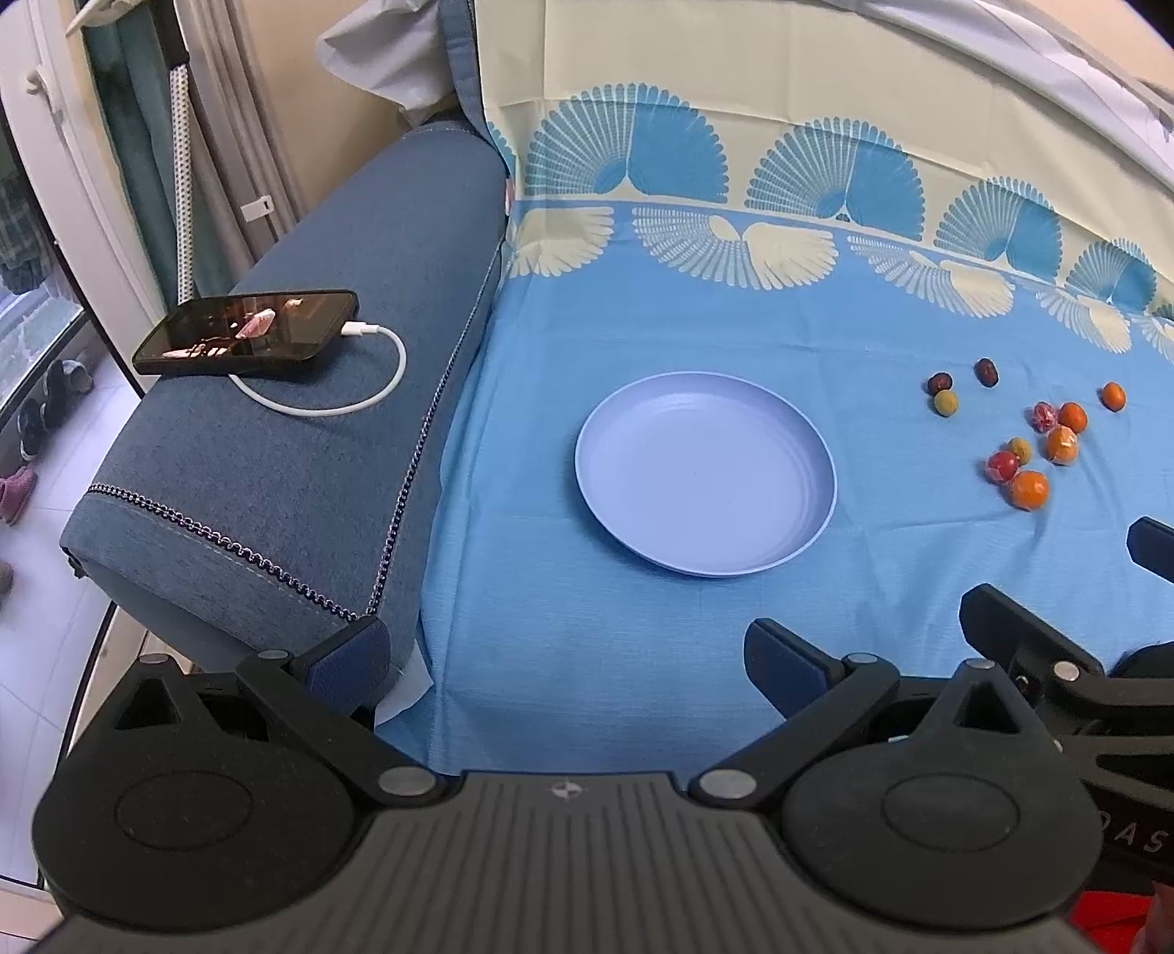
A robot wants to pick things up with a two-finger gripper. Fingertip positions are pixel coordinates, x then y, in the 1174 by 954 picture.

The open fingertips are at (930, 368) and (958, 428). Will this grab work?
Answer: Yes

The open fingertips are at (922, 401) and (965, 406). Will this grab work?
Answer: Yes

